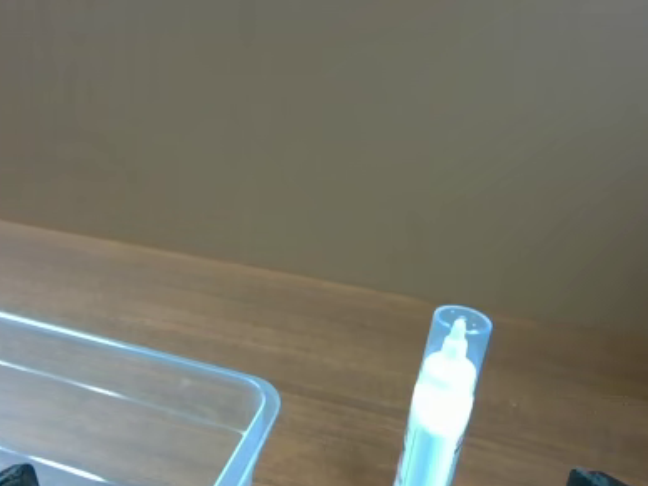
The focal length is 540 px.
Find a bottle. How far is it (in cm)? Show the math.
Location: (458, 341)
Endpoints: (409, 421), (463, 434)
Size in pixels = sqrt((463 - 409)**2 + (434 - 421)**2) = 56 px
Physical size ~ 2.7 cm
Distance = focal length * physical size / size in pixels = 540 * 2.7 / 56 = 26.0 cm
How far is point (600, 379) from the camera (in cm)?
50.1
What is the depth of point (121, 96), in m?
0.596
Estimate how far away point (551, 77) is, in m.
0.490
